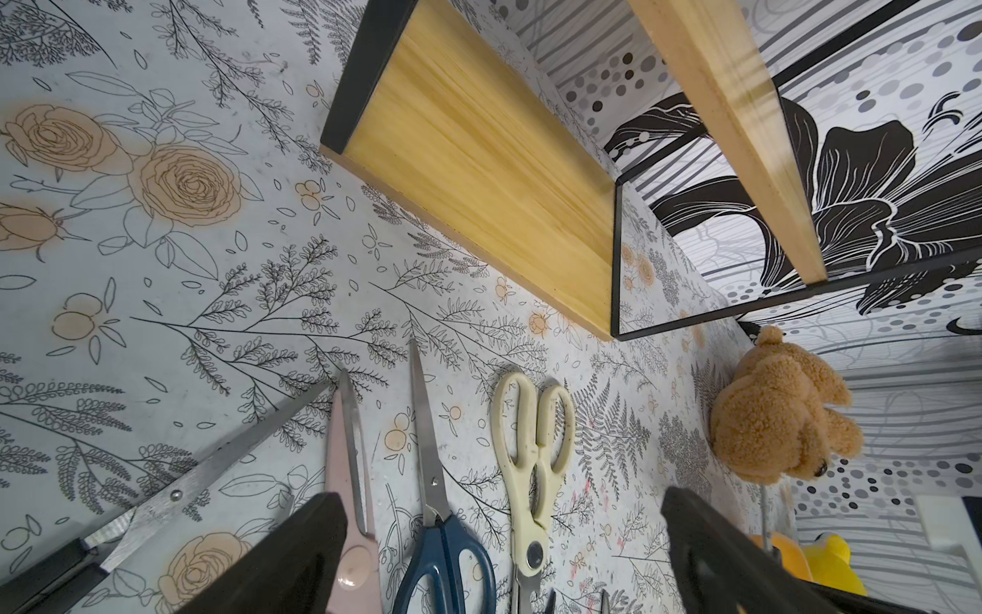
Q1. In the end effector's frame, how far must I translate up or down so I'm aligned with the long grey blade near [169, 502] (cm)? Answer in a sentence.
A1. For the arm to point straight at the long grey blade near [169, 502], its up/down shift in gripper coordinates is 3.5 cm down.

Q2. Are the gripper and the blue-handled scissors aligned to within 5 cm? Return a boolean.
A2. false

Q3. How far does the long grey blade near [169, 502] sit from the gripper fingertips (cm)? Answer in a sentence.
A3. Distance from the claw tips to the long grey blade near [169, 502] is estimated at 13.4 cm.

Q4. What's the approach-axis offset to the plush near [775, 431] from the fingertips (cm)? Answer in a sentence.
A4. Looking down the gripper's axis, the fingertips are behind the plush near [775, 431] by 22.9 cm.

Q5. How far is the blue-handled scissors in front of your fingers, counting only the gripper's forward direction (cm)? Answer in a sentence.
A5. In the pointing direction, the distance still to close between the jaws and the blue-handled scissors is 5.5 cm.

